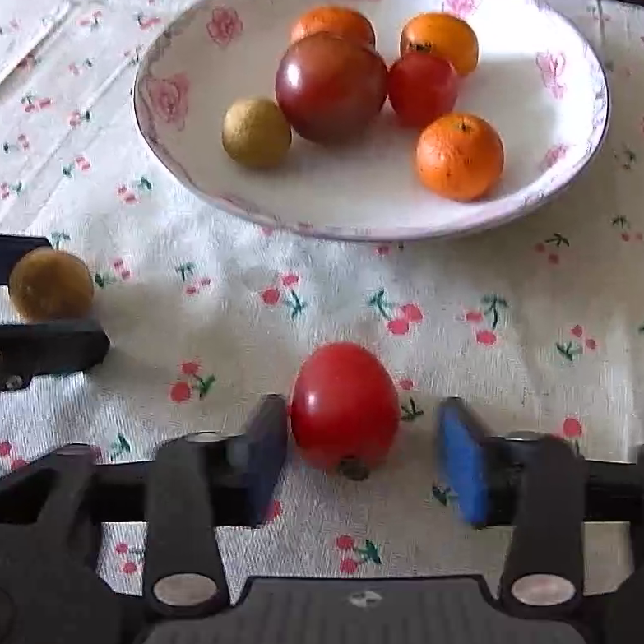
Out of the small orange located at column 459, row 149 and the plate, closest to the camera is the small orange.
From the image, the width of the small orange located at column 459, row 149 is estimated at 3 centimetres.
